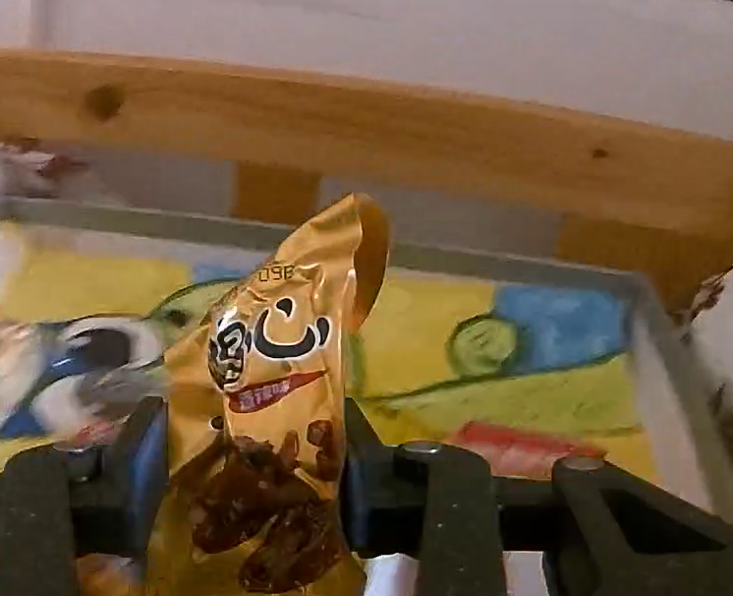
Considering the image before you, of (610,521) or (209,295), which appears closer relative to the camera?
(610,521)

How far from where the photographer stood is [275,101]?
397mm

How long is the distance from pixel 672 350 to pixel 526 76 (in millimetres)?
213

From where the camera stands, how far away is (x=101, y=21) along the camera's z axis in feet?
1.498

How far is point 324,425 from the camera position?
12.5 cm

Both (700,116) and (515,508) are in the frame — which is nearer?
(515,508)

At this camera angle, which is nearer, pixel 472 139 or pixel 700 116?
pixel 472 139

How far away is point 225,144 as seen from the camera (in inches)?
16.08

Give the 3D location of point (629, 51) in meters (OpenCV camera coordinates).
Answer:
(0.172, -0.151, 0.429)

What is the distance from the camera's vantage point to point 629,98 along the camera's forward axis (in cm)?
43.9

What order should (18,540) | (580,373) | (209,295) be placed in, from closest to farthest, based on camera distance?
(18,540)
(580,373)
(209,295)

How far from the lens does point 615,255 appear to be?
1.319 feet

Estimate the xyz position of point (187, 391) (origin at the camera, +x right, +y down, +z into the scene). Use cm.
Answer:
(-3.2, 1.7, 13.1)

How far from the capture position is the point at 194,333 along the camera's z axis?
14.0cm

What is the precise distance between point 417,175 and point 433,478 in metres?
0.322

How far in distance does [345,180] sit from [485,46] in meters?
0.130

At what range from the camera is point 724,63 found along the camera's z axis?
1.387 feet

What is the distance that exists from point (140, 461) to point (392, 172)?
0.320 metres

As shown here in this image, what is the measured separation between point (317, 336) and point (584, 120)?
11.67 inches

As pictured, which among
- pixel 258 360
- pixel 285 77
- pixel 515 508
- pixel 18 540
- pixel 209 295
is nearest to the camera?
pixel 18 540

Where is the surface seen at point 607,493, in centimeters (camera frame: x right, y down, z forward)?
(3.1, 2.5, 8.8)

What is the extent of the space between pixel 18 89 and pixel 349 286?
363 millimetres

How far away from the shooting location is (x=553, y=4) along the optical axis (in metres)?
0.425
